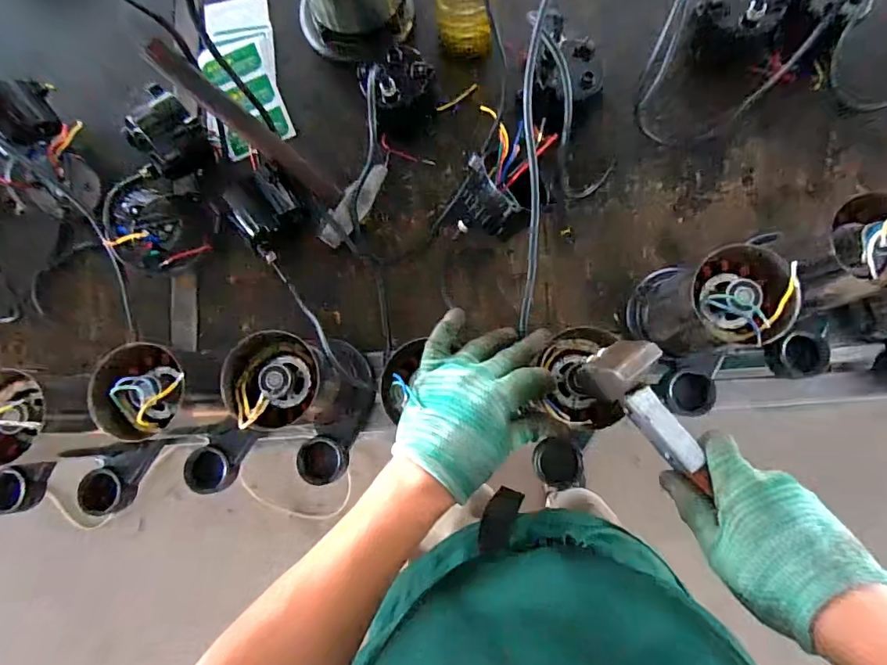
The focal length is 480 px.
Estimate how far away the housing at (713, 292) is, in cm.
50.3
